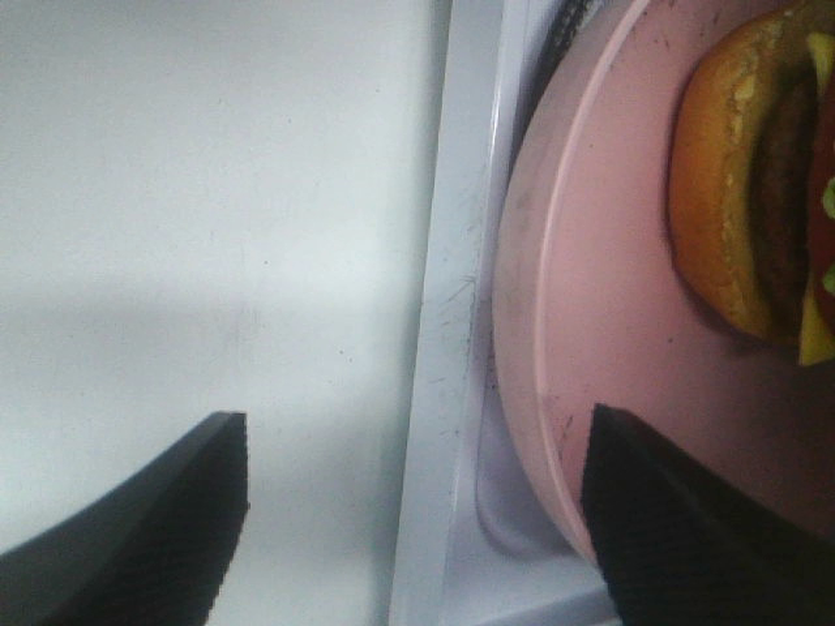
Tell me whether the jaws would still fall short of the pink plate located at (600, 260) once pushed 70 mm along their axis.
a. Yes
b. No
a
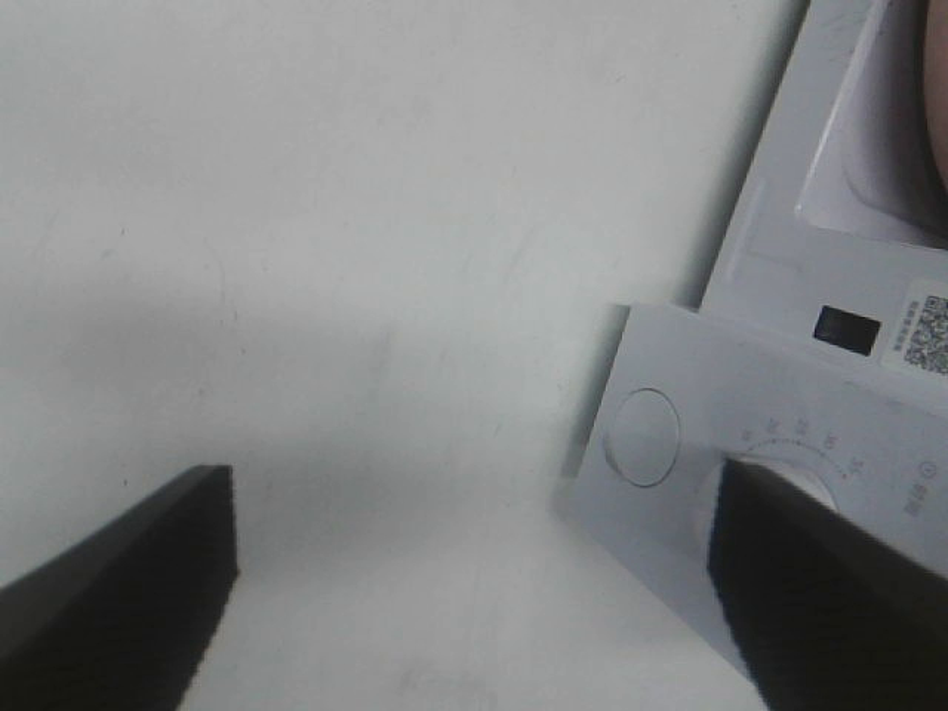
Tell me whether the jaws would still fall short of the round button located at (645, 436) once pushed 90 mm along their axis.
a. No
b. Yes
b
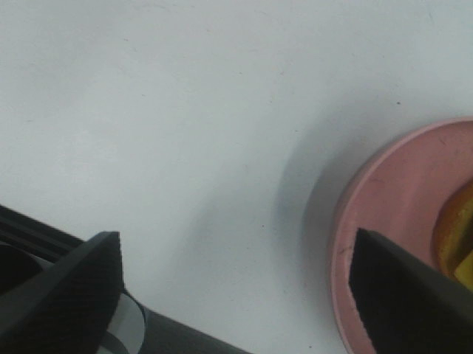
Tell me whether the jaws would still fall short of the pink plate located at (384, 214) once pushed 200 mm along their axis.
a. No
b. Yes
a
